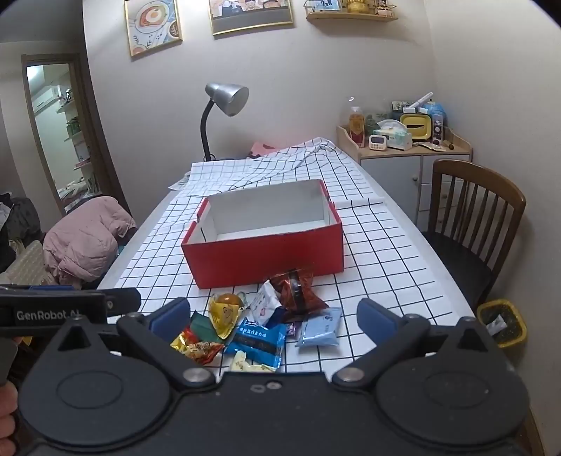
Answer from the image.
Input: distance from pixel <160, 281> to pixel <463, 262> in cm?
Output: Roughly 103.9 cm.
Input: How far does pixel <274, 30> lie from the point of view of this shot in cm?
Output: Roughly 94.8 cm.
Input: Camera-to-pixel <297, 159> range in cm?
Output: Roughly 101.7 cm.
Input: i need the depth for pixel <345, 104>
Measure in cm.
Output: Roughly 113.7 cm.
